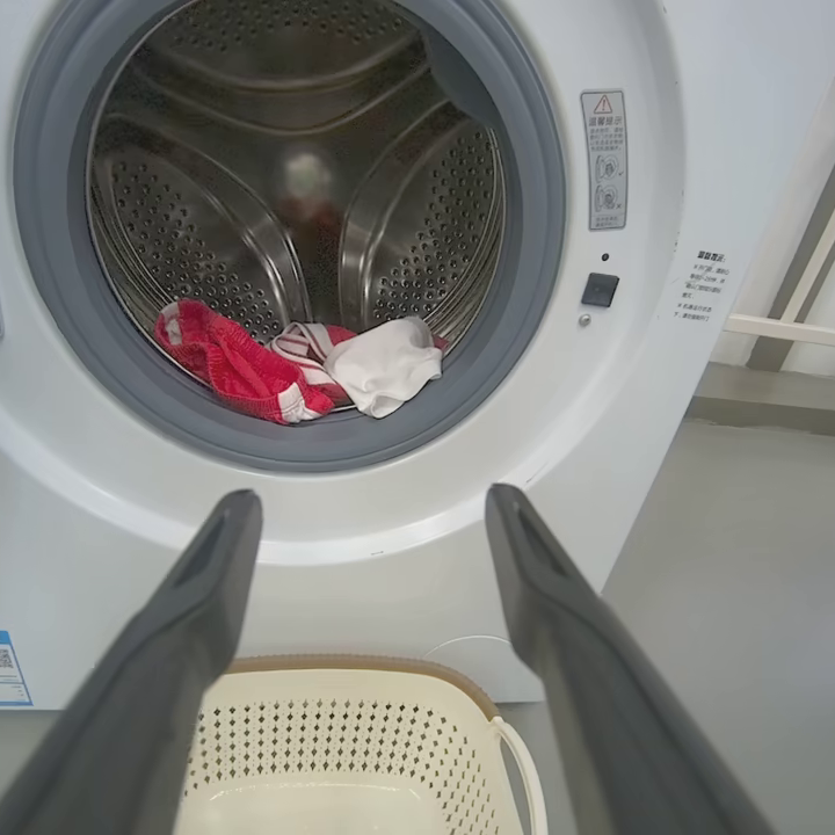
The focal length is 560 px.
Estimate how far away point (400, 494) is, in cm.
47.0
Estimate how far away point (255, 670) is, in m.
0.481
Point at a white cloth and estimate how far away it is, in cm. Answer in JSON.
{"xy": [383, 363], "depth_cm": 48.8}
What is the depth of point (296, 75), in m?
0.604
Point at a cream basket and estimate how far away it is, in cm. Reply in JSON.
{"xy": [347, 740], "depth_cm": 53.3}
